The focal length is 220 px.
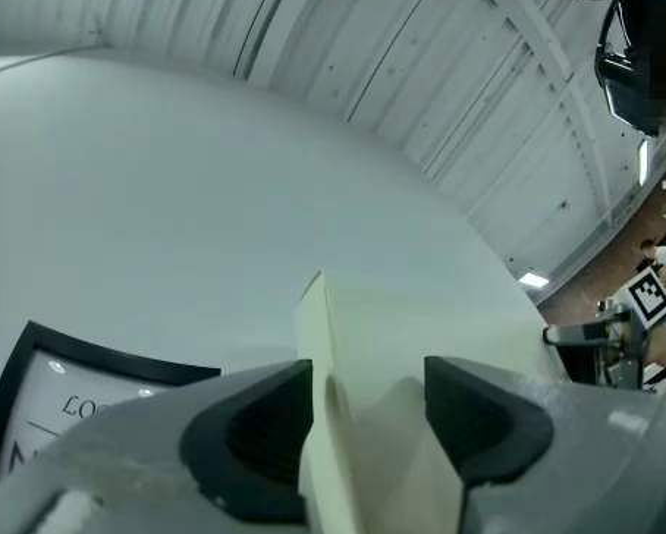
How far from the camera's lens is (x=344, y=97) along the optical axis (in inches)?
43.80

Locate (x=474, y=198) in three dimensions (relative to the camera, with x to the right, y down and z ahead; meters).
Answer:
(1.366, -0.659, 1.804)

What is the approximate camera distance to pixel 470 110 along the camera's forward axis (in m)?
1.179

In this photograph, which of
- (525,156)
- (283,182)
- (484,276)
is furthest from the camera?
(525,156)

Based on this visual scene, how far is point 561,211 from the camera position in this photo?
6.828 feet

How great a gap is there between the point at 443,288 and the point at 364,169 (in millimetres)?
471

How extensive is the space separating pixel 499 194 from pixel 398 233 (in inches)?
84.50

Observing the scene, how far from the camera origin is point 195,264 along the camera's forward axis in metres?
0.219

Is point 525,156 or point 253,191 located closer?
point 253,191

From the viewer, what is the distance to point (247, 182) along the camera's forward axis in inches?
13.79

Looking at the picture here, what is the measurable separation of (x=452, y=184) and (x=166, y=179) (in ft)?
6.516

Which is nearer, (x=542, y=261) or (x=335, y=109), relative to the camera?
(x=335, y=109)

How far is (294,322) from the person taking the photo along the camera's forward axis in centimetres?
22.6

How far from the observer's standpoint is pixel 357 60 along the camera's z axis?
3.123ft

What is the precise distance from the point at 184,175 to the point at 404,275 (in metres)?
0.389

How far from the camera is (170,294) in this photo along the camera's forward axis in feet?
0.617

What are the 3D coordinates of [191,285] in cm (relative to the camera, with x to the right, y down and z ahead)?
(-13.9, 1.9, 20.4)

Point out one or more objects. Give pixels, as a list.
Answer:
- board (405, 338)
- framed sign (52, 393)
